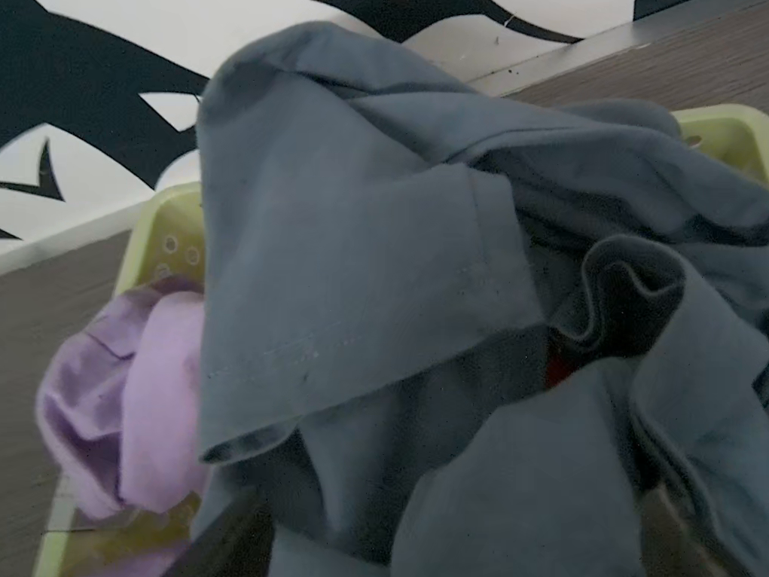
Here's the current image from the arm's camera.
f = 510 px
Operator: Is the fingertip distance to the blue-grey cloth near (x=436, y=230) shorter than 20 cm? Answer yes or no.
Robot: Yes
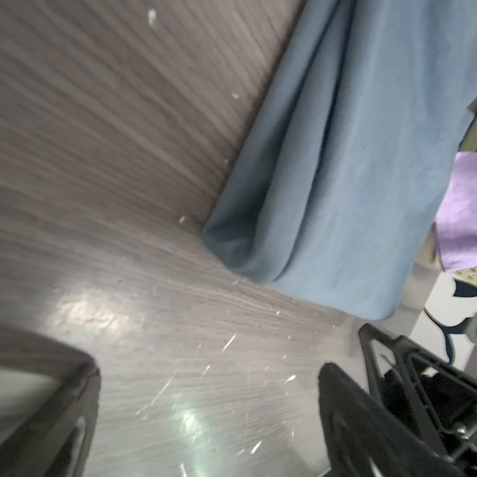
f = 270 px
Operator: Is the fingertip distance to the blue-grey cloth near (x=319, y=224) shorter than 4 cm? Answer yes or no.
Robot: No
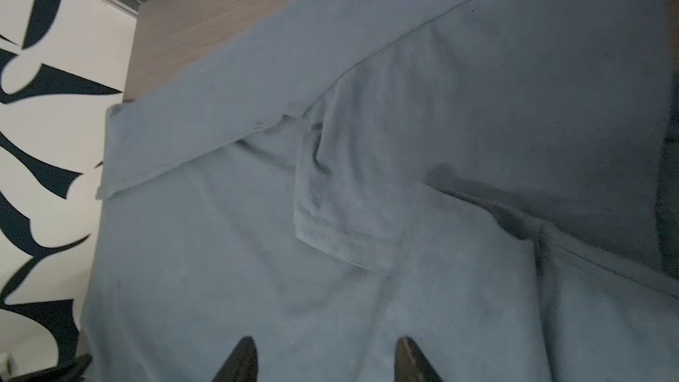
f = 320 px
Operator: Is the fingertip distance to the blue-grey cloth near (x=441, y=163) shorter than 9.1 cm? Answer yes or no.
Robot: No
